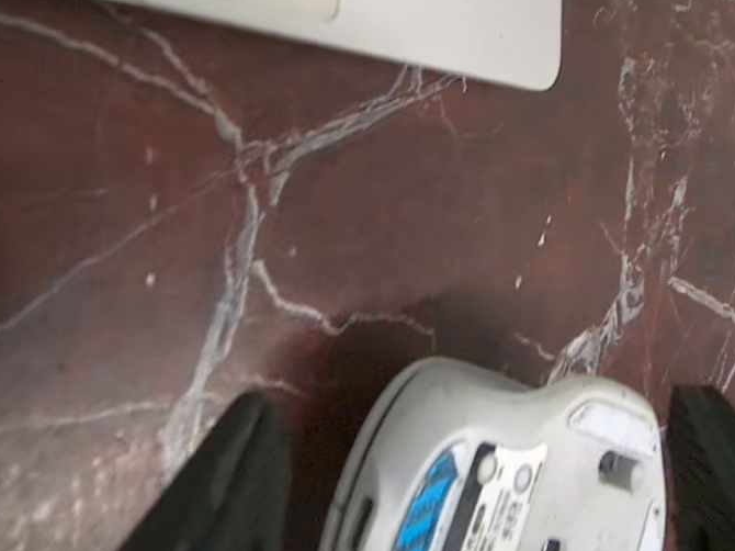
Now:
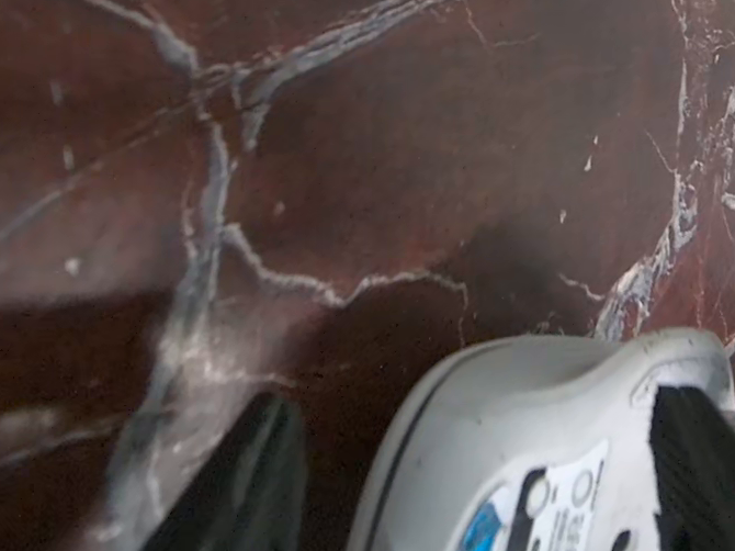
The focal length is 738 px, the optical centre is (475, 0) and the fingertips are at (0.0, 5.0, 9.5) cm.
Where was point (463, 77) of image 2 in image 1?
[436, 160]
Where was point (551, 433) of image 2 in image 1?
[503, 417]
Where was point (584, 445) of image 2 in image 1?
[528, 441]
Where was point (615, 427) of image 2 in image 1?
[554, 438]
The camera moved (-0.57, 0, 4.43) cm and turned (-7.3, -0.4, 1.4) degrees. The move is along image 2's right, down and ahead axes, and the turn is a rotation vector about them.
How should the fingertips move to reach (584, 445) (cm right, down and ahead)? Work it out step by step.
Same point in image 1: (528, 441)
Lens distortion: small
With the camera's turn undone = (528, 441) rotated by (7.3, 0.4, -1.4) degrees = (539, 321)
Parallax in y = 321 − 445 = -124 px
Pixels from centre = 321 − 0 = 321 px
Depth = (focal length × move down − pixels from centre × move ahead) / parallax = (738 × 0 − 321 × 4.43) / (-124) = (0 − 1422.03) / (-124) = -1422.03 / (-124) = 11.5 cm
Right of the camera ≈ 1.7 cm
Down from the camera ≈ 6.5 cm
From the fingertips = (right, down, depth) − fingertips = (1.7, 6.5, 11.5) − (0.0, 5.0, 9.5) = (1.7, 1.5, 2.0) cm
Is that point where the fingertips would close? no
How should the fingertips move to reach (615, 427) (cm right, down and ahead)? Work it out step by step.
Same point in image 1: (554, 438)
Lens distortion: small
With the camera's turn undone = (554, 438) rotated by (7.3, 0.4, -1.4) degrees = (563, 318)
Parallax in y = 318 − 427 = -109 px
Pixels from centre = 318 − 0 = 318 px
Depth = (focal length × move down − pixels from centre × move ahead) / parallax = (738 × 0 − 318 × 4.43) / (-109) = (0 − 1408.74) / (-109) = -1408.74 / (-109) = 12.9 cm
Right of the camera ≈ 2.5 cm
Down from the camera ≈ 7.0 cm
From the fingertips = (right, down, depth) − fingertips = (2.5, 7.0, 12.9) − (0.0, 5.0, 9.5) = (2.5, 2.0, 3.4) cm
Is that point where the fingertips would close? no
